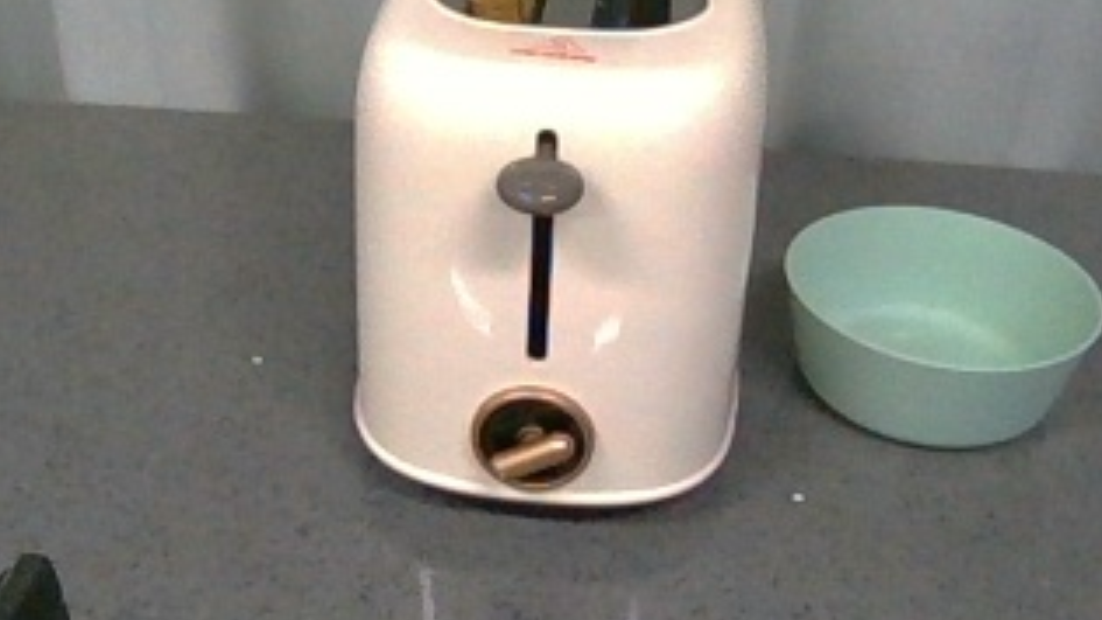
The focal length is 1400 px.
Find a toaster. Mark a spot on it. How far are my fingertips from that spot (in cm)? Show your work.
Where the fingertips would meet: at (610, 615), depth ≈ 10.2 cm
Toaster: at (554, 169), depth ≈ 38.4 cm
Forward = object depth - fingertip depth = 38.4 - 10.2 = 28.2 cm
Right of the fingertips ≈ 0.9 cm
Down from the fingertips ≈ -6.3 cm
Distance = √(forward² + right² + down²) = √(28.2² + 0.9² + (-6.3)²) = 28.9 cm
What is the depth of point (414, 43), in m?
0.411
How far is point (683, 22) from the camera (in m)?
0.424
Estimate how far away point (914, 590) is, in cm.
45.2
